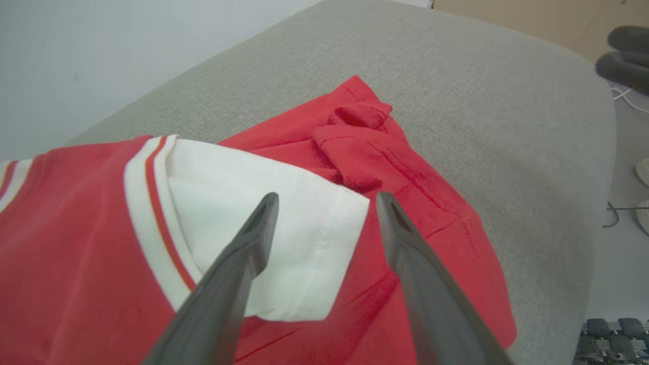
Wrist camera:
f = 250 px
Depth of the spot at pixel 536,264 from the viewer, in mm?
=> around 174 millimeters
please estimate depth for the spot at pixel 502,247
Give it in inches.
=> around 7.1 inches
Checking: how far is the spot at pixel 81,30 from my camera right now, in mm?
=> around 328 millimeters
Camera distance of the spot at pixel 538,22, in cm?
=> around 73.9 centimeters
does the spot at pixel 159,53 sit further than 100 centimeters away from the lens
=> no
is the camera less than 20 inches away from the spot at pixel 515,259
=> yes
